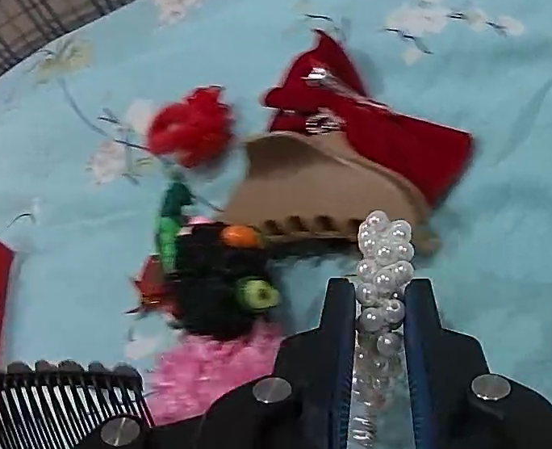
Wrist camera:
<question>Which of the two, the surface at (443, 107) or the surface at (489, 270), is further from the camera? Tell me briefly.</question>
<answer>The surface at (443, 107) is further away.</answer>
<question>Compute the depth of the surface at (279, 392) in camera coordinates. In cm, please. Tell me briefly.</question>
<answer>Looks like 8.5 centimeters.</answer>
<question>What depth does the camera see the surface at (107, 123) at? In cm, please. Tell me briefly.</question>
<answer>Around 38.6 centimeters.</answer>
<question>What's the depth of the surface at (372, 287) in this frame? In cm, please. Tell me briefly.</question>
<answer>Its depth is about 12.6 centimeters.</answer>
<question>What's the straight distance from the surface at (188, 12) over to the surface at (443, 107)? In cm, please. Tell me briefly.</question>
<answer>Around 25.6 centimeters.</answer>
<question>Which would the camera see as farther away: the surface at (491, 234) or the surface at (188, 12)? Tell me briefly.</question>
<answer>That's the surface at (188, 12).</answer>
